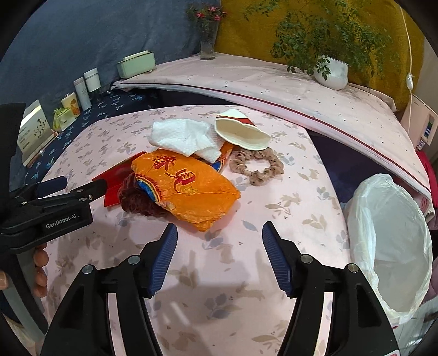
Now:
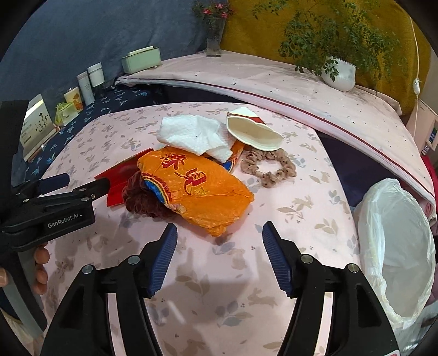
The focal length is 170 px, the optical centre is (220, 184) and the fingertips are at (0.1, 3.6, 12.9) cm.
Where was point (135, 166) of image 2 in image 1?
[130, 168]
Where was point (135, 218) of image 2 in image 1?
[130, 217]
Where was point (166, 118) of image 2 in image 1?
[156, 122]
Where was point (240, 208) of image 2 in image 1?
[226, 205]
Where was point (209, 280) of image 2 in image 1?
[199, 273]
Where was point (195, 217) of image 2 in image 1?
[183, 213]
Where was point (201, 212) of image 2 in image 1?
[188, 209]
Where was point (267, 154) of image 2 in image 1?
[255, 154]
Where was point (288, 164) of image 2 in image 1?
[275, 162]
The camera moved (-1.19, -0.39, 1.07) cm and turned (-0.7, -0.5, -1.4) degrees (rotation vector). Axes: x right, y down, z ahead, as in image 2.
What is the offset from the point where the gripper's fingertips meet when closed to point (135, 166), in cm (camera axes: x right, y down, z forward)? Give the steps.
Same point in image 1: (130, 168)
Lens distortion: too large to triangulate
Depth by eye ~ 19.7 cm
Right of the camera ~ -10.8 cm
Down from the camera ~ -2.2 cm
Offset = (right, down, depth) - fingertips = (-10.8, -2.2, 19.7) - (0.1, 3.6, 12.9) = (-10.9, -5.8, 6.8) cm
Is that point where the fingertips would close? no
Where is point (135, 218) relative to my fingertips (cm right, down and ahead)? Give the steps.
Same point in image 1: (130, 217)
Lens distortion: too large to triangulate
Depth by eye ~ 19.0 cm
Right of the camera ~ -10.5 cm
Down from the camera ~ 4.3 cm
Offset = (right, down, depth) - fingertips = (-10.5, 4.3, 19.0) - (0.1, 3.6, 12.9) = (-10.6, 0.7, 6.1) cm
Is that point where the fingertips would close? no
